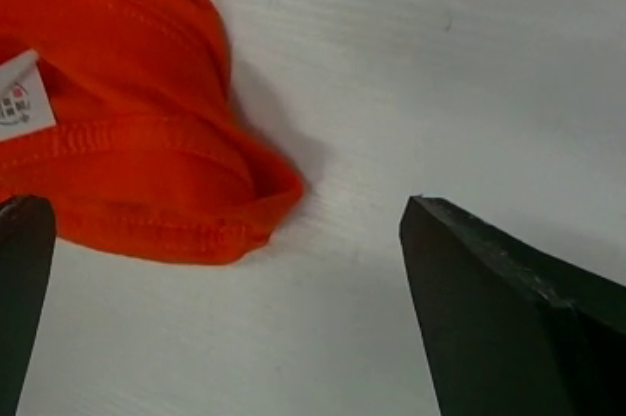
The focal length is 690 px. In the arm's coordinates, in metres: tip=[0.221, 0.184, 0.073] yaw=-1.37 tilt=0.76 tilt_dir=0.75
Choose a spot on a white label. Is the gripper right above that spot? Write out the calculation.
White label: at (9, 103)
Spot straight below the gripper: (335, 134)
Offset right in the image: about -0.106 m
Offset up in the image: about 0.006 m
Image right, in the arm's axes = (cos(yaw), sin(yaw)) = (cos(-1.37), sin(-1.37)) = (0.199, -0.980)
Image up, in the arm's axes = (-sin(yaw), cos(yaw)) = (0.980, 0.199)
Move = offset right * image right + offset up * image up = -0.106 * (0.199, -0.980) + 0.006 * (0.980, 0.199) = (-0.015, 0.105) m
Goal = tip + move = (0.221, 0.184) + (-0.015, 0.105) = (0.206, 0.289) m
Length of the move = sqrt((-0.015)^2 + 0.105^2) = 0.106 m
Lined up (within 0.02 m)? 0.106 >= 0.02, so no
